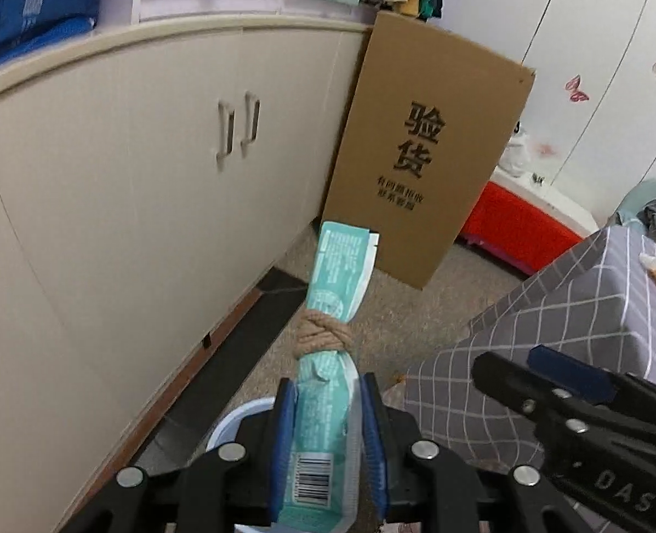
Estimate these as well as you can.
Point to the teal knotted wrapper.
x=330, y=369
